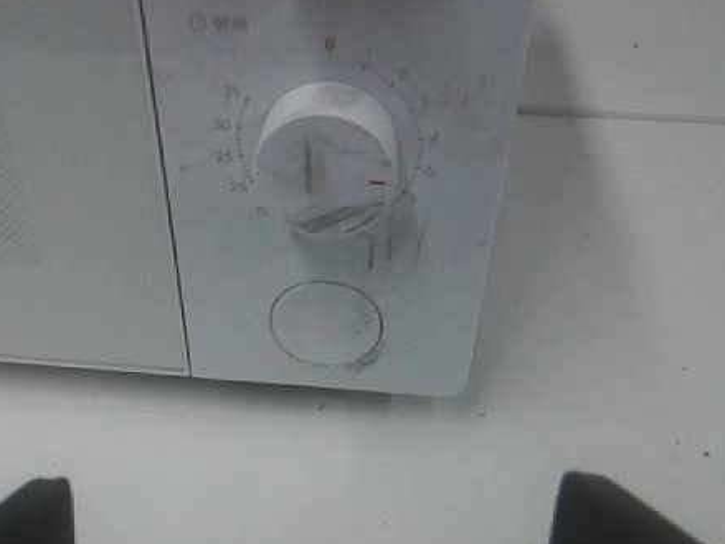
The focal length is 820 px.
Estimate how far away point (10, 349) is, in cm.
28.5
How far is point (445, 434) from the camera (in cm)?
28.9
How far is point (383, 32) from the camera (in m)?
0.198
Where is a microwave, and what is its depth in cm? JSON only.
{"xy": [185, 166], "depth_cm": 22.9}
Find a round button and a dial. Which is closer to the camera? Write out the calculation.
Round button: pixel (324, 323), depth ≈ 26.0 cm
Dial: pixel (329, 149), depth ≈ 20.1 cm
Compare the depths: 20.1 < 26.0
Closer: dial
